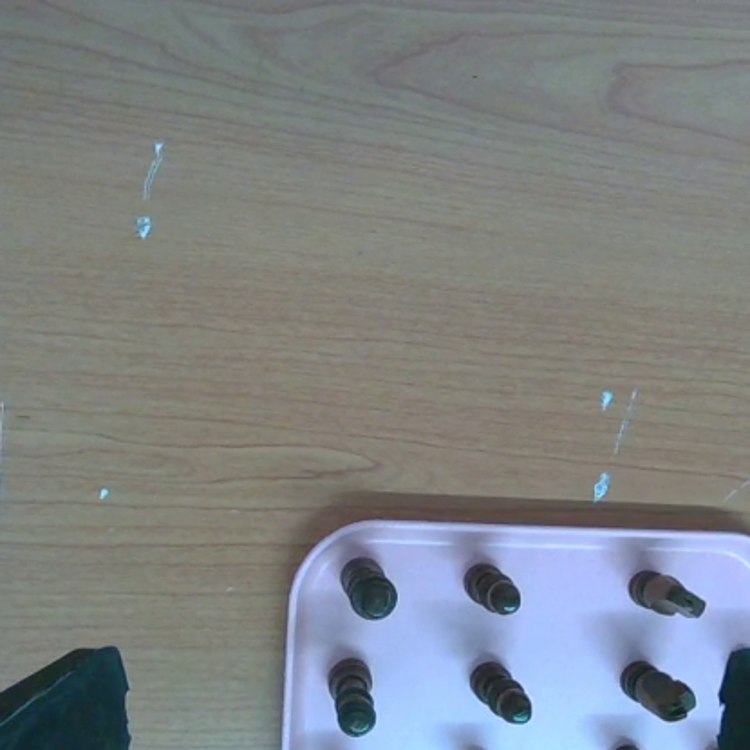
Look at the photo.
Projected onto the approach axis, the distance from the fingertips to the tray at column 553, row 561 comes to 181mm.
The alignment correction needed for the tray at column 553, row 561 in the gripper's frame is 55mm to the right and 104mm down.
